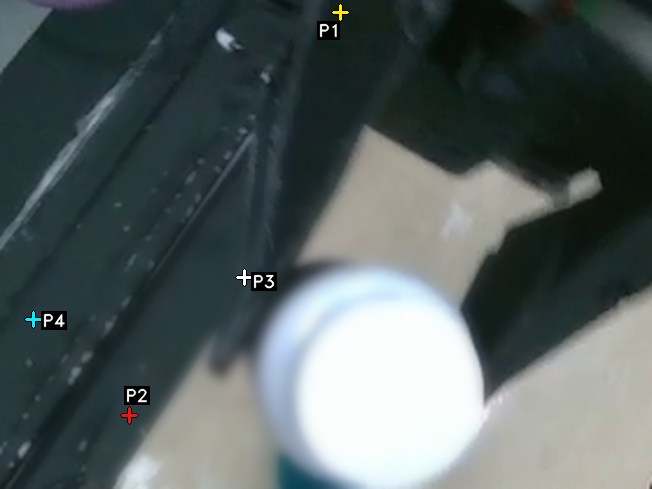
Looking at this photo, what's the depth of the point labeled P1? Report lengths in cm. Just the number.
17.4
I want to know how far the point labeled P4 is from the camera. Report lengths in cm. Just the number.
42.7
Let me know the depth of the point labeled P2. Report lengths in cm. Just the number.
42.4
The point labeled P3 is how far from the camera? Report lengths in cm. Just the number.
22.7
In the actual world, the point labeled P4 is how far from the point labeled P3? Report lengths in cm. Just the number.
23.1
